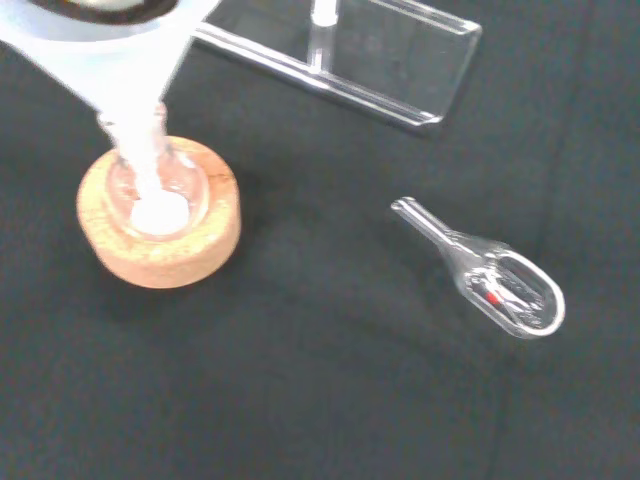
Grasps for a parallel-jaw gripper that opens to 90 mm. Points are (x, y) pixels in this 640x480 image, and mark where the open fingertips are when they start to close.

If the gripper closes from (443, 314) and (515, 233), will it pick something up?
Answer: Yes

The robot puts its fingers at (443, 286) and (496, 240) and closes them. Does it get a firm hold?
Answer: Yes

